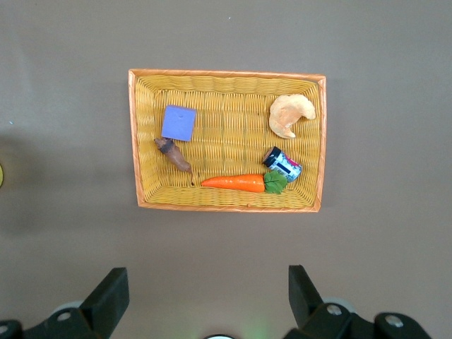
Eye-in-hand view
From the image, the width of the yellow basket at (233, 137) is estimated at 37.3 centimeters.
Edge to edge, the purple cube at (179, 118) spans 5.8 centimeters.
